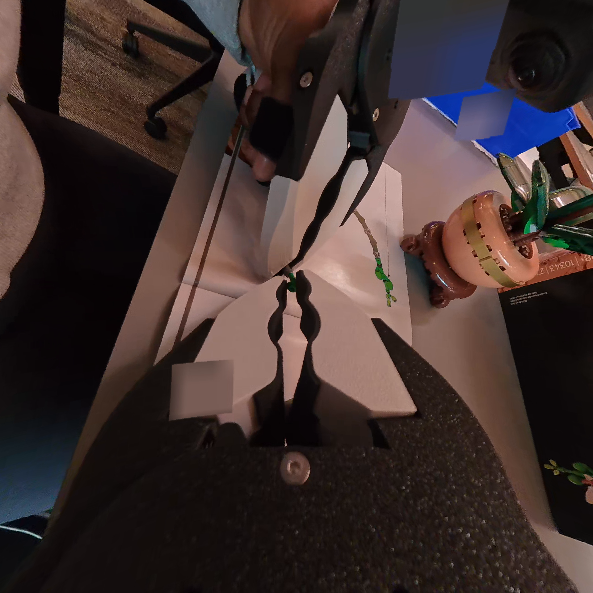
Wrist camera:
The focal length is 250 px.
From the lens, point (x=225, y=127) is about 17.6 centimetres away.
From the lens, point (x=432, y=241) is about 22.2 centimetres away.
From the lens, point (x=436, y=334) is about 22.6 centimetres away.
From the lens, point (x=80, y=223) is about 21.7 centimetres away.
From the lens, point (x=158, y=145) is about 90.0 centimetres away.
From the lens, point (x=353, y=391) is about 6.8 centimetres away.
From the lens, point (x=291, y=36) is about 11.7 centimetres away.
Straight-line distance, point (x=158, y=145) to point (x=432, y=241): 104.5 centimetres.
